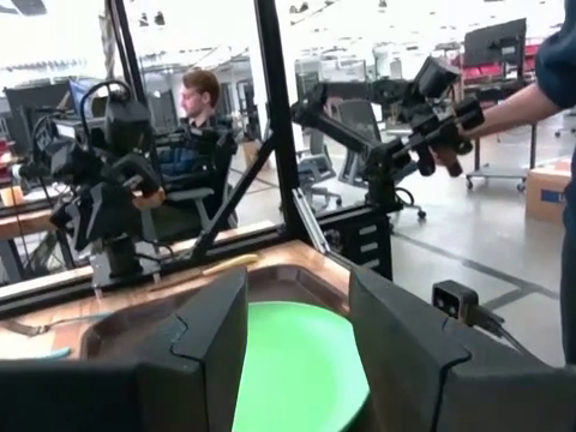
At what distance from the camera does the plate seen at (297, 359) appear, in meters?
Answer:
0.451 meters, roughly.
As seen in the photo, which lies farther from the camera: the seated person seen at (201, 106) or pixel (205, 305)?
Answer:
I think the seated person seen at (201, 106).
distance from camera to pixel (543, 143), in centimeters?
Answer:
About 424.3 centimeters from the camera.
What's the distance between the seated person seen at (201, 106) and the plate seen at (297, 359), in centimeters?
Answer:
The distance is about 155.4 centimeters.
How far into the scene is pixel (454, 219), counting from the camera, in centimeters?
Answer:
Somewhere near 316.1 centimeters.
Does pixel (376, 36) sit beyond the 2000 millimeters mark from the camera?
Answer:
yes
